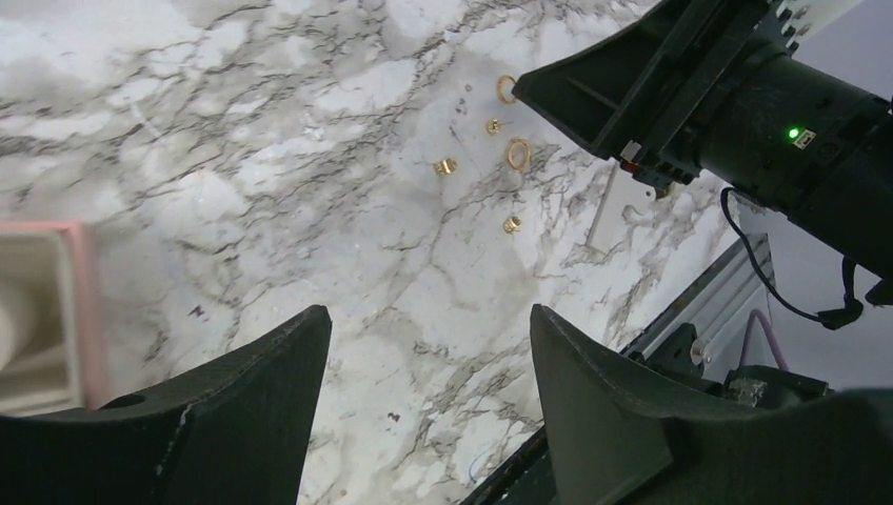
> If I drag the marble straight toward the gold stud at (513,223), which way does it move in the image, left or right?
right
> In a camera coordinate system whose z axis points into the scene, would the gold stud sit at a lower z than the marble?
no
> Suppose an object were set at the exact midpoint of the gold stud and the marble. Would it show up right of the gold stud in the image?
no
> Would the marble need a longer hook than the gold stud to pull it in to the camera?
no
> Sweeping your gaze up the frame from its lower edge, which would you notice first, the marble or the gold stud?
the gold stud
